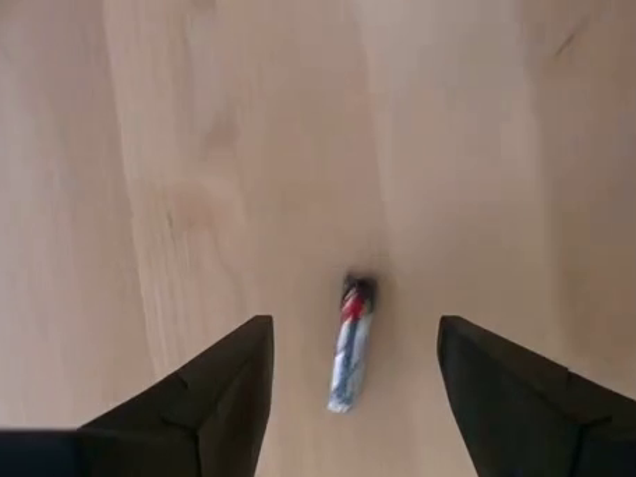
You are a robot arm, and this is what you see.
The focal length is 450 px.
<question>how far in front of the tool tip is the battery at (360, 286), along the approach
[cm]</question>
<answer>Around 3.2 centimetres</answer>
